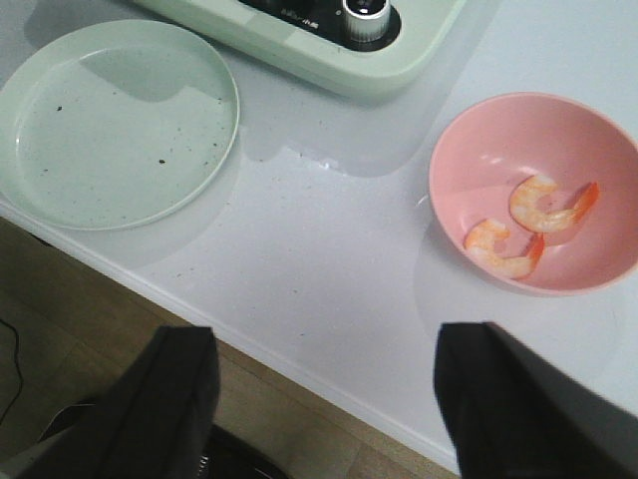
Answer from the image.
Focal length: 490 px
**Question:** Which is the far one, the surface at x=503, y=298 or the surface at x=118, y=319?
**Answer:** The surface at x=118, y=319

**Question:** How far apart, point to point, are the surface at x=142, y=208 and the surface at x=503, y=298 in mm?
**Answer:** 259 millimetres

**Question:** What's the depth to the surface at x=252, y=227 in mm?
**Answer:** 352 millimetres

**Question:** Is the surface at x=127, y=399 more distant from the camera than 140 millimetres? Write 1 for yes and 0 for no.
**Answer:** 0

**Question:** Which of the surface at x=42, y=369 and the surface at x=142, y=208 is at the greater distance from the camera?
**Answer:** The surface at x=42, y=369

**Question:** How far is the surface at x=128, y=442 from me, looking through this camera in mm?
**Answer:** 79 millimetres

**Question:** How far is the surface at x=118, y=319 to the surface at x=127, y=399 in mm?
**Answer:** 1152 millimetres

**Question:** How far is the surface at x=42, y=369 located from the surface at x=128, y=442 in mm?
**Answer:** 1224 millimetres

